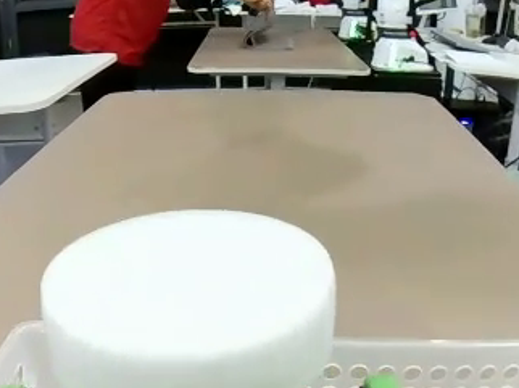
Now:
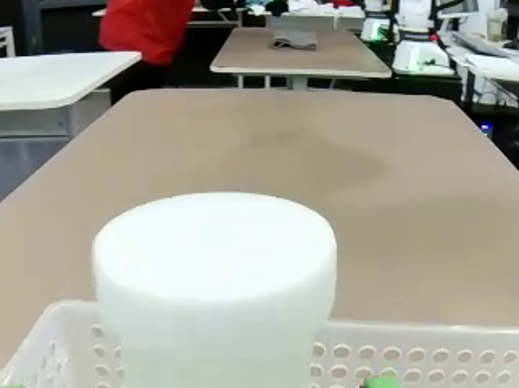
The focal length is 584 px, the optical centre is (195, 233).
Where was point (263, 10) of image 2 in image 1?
[240, 10]
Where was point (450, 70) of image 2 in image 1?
[429, 66]
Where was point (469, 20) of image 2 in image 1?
[448, 15]
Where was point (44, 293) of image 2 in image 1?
[16, 308]
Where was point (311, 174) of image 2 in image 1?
[293, 176]
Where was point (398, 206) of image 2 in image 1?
[384, 208]
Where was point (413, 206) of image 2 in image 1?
[399, 208]
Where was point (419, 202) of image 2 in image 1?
[405, 202]
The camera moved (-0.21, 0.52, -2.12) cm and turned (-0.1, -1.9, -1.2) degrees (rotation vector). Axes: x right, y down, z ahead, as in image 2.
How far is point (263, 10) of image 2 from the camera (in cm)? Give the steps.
In image 1: (240, 10)
Lens distortion: too large to triangulate
Depth ≈ 366.6 cm
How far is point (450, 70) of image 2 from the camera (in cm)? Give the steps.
In image 1: (429, 66)
Lens distortion: too large to triangulate
Depth ≈ 180.4 cm
